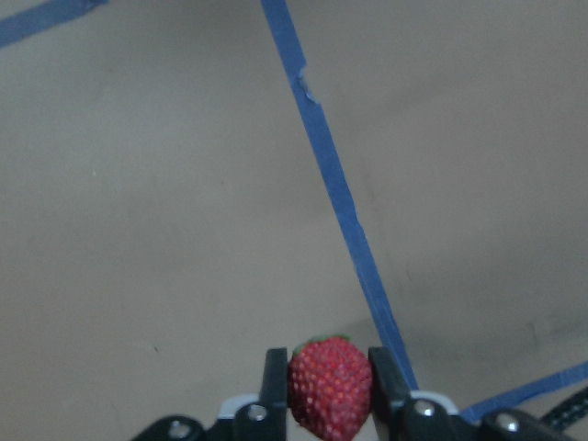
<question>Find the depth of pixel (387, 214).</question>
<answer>7.9 in.</answer>
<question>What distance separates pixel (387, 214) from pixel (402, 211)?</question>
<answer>0.3 in.</answer>
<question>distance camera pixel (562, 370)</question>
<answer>8.7 in.</answer>
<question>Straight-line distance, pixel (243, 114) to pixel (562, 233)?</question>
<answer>6.4 in.</answer>
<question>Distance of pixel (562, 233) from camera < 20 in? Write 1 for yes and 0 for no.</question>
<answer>1</answer>
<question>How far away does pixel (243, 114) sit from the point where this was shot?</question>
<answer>7.4 in.</answer>
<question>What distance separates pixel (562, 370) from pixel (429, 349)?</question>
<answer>2.9 in.</answer>
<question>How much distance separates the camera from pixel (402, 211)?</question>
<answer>7.9 in.</answer>
